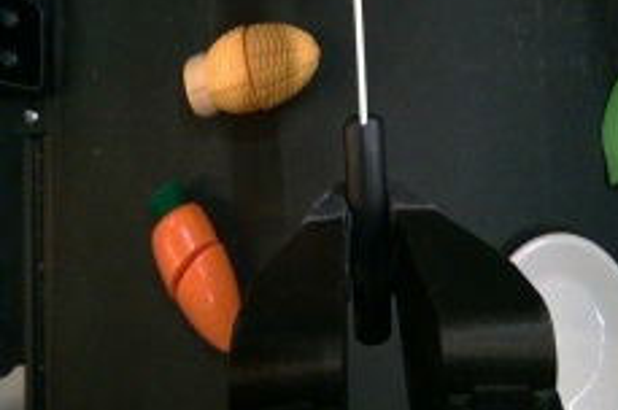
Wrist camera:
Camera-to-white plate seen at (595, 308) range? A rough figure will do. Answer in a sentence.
The z-distance from the camera to the white plate seen at (595, 308) is 10 inches.

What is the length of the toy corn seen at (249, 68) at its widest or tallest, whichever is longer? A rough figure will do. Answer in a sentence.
The object referred to as the toy corn seen at (249, 68) is roughly 3 inches long.

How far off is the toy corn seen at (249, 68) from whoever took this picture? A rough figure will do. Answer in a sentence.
The camera sees the toy corn seen at (249, 68) at a depth of 9 inches.

